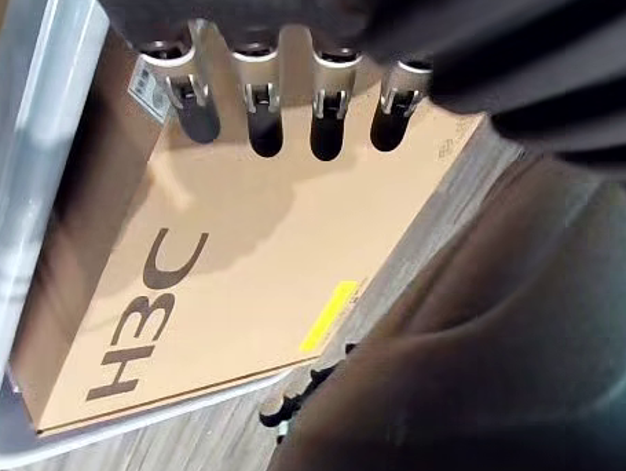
Prompt: What's the 3D distance point <102, 333> to point <450, 134>?
Response: roughly 35.2 cm

Prompt: distance camera point <366, 383>
Response: roughly 12.7 cm

Prompt: the camera and point <238, 61> less than 5.2 cm apart? Return a boolean.
Response: false

Prompt: Quick one: depth of point <168, 299>?
Response: roughly 31.9 cm

Prompt: Looking at this photo, what's the depth of point <48, 338>?
Response: roughly 30.7 cm

Prompt: What's the range from the camera to point <138, 307>?
Response: roughly 30.8 cm

Prompt: Work out how far point <102, 333> is from the camera's viewpoint.
Response: roughly 30.2 cm

